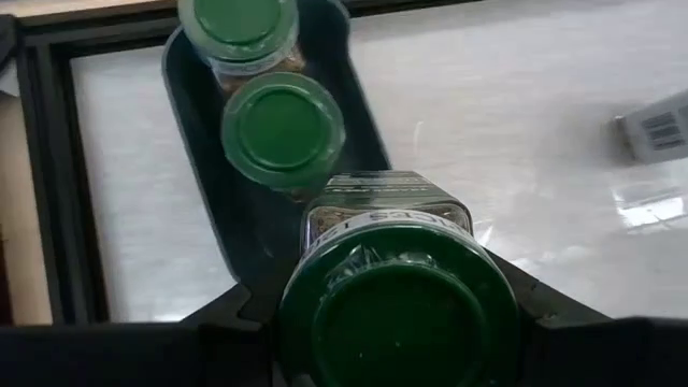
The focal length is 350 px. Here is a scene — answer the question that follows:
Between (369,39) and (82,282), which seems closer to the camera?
(82,282)

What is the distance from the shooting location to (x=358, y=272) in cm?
6.3

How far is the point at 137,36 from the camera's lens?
227 millimetres

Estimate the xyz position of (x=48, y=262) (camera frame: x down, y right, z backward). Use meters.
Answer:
(0.039, -0.176, -0.203)

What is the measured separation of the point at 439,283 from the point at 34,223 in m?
0.26

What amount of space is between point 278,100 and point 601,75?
27.3cm

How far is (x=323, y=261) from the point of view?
0.06 metres

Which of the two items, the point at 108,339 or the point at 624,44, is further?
the point at 624,44

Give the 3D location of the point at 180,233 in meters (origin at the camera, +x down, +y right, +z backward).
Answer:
(0.025, -0.110, -0.230)

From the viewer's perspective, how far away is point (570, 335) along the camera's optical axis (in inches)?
2.07

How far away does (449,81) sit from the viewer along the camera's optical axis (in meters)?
0.26

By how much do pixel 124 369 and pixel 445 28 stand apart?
285mm

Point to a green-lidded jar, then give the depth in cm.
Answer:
(400, 313), 6.4 cm

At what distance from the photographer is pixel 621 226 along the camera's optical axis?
0.26 metres

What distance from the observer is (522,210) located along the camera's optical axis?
10.01 inches

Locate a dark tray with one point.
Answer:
[210, 141]

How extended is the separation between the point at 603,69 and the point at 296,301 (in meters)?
0.32

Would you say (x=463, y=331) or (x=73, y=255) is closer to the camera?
(x=463, y=331)

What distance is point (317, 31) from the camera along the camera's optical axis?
214 millimetres
